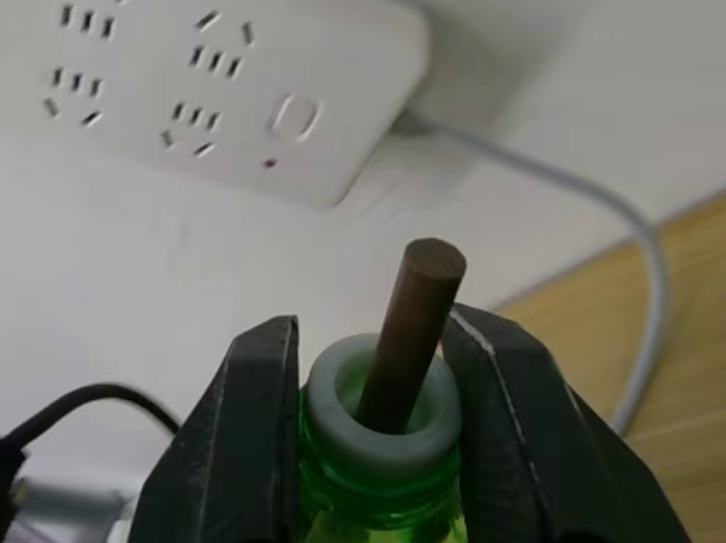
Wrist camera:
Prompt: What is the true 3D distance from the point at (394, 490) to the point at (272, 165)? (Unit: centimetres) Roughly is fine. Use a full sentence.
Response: As the crow flies, the point at (394, 490) to the point at (272, 165) is 19 cm.

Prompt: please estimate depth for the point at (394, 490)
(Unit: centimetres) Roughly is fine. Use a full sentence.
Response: In camera coordinates, the point at (394, 490) has a depth of 8 cm.

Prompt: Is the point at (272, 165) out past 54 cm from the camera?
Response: no

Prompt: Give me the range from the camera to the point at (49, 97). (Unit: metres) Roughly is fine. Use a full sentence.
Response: Along the camera's viewing axis, the point at (49, 97) is 0.22 m out.

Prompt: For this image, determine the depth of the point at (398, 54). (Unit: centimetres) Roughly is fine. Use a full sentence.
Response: The point at (398, 54) is at a depth of 22 cm.

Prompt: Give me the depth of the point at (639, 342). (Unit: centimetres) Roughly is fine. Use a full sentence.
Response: The camera sees the point at (639, 342) at a depth of 36 cm.

